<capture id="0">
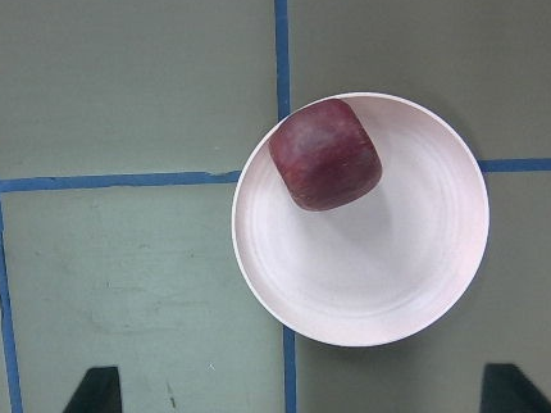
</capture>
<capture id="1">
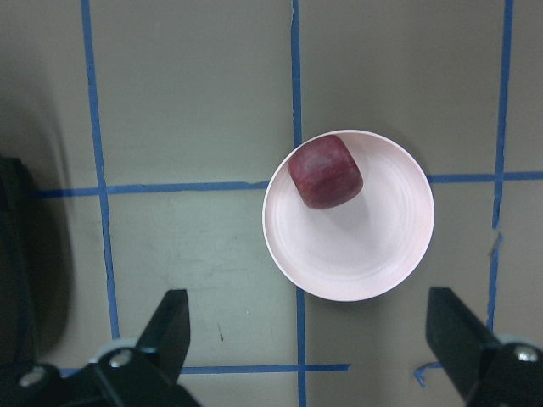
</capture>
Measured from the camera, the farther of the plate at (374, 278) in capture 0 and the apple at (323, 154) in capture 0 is the plate.
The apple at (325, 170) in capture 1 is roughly 2.5 in across.
